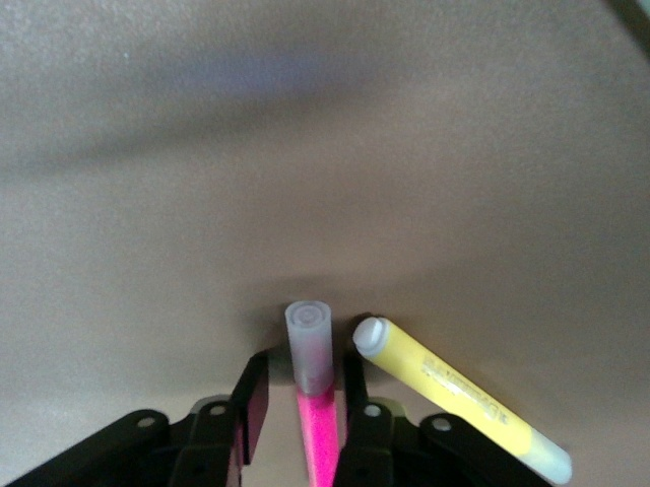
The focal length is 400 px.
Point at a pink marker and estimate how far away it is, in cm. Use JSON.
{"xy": [308, 317], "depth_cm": 13.6}
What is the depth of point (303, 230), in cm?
12.3
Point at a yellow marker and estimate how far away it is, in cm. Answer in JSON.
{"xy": [380, 340], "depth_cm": 13.7}
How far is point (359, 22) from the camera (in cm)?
9.1
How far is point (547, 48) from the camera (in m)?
0.093
